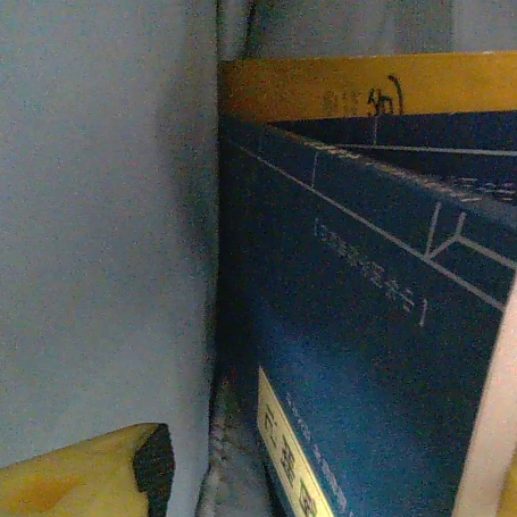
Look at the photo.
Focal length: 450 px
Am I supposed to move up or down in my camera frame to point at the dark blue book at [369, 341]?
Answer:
up
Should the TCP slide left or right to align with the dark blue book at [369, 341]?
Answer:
right
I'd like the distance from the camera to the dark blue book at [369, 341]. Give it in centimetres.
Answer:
8.4
